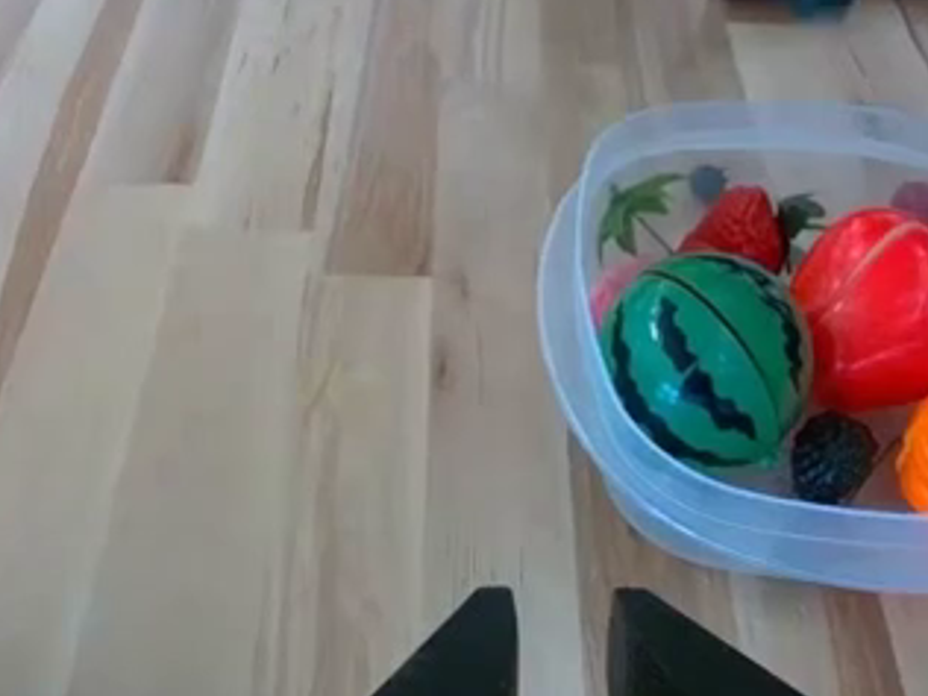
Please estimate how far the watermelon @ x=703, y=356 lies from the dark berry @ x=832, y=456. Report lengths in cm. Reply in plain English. The real-world distance between the watermelon @ x=703, y=356 and the dark berry @ x=832, y=456 is approximately 5.6 cm.
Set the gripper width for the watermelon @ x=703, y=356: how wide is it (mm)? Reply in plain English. In reality, the watermelon @ x=703, y=356 is 52 mm wide.
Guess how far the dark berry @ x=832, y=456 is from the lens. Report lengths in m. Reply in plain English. The range from the camera to the dark berry @ x=832, y=456 is 0.266 m.
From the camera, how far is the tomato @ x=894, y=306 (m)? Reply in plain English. Seen from the camera, the tomato @ x=894, y=306 lies at a depth of 0.254 m.
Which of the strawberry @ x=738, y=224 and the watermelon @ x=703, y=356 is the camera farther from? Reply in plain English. For the strawberry @ x=738, y=224 versus the watermelon @ x=703, y=356, the deeper object is the strawberry.
